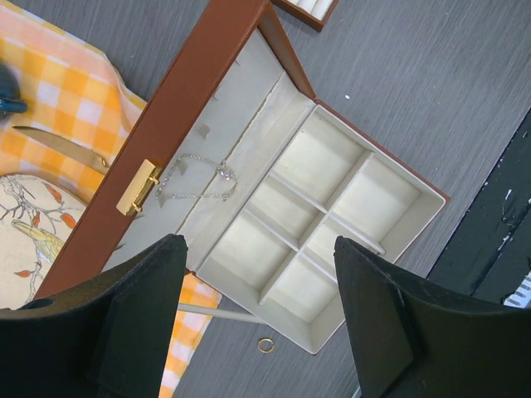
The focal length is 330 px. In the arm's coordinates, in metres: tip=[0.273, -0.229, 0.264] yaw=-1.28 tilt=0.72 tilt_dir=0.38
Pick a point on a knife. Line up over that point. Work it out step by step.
Knife: pixel (60, 144)
Where the gripper would land: (276, 184)
Offset right in the image ≈ -0.264 m
Offset up in the image ≈ 0.048 m
Image right, in the arm's axes = (cos(yaw), sin(yaw)) = (cos(-1.28), sin(-1.28)) = (0.287, -0.958)
Image up, in the arm's axes = (-sin(yaw), cos(yaw)) = (0.958, 0.287)
Move = offset right × image right + offset up × image up = -0.264 × (0.287, -0.958) + 0.048 × (0.958, 0.287) = (-0.030, 0.267) m
New position = tip + move = (0.273, -0.229) + (-0.030, 0.267) = (0.243, 0.038) m
Distance to move = √((-0.030)² + 0.267²) = 0.269 m
Lined up before the move (within 0.02 m)? 0.269 ≥ 0.02, so no
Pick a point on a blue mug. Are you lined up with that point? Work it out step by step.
Blue mug: pixel (12, 104)
Where the gripper would land: (276, 184)
Offset right in the image ≈ -0.280 m
Offset up in the image ≈ 0.089 m
Image right, in the arm's axes = (cos(yaw), sin(yaw)) = (cos(-1.28), sin(-1.28)) = (0.287, -0.958)
Image up, in the arm's axes = (-sin(yaw), cos(yaw)) = (0.958, 0.287)
Move = offset right × image right + offset up × image up = -0.280 × (0.287, -0.958) + 0.089 × (0.958, 0.287) = (0.005, 0.294) m
New position = tip + move = (0.273, -0.229) + (0.005, 0.294) = (0.278, 0.065) m
Distance to move = √(0.005² + 0.294²) = 0.294 m
Lined up (within 0.02 m)? 0.294 ≥ 0.02, so no
